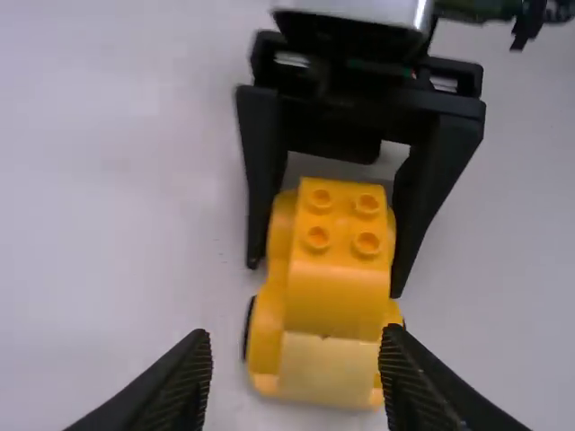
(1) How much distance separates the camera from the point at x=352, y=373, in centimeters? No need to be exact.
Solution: Maybe 12 centimeters.
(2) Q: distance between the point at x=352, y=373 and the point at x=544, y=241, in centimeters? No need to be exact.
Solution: Roughly 15 centimeters in a straight line.
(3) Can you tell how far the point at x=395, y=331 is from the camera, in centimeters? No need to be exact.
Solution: About 9 centimeters.
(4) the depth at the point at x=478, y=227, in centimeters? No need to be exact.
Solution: Maybe 20 centimeters.
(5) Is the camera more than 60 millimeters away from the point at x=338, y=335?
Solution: yes
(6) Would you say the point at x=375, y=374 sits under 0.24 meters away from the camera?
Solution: yes
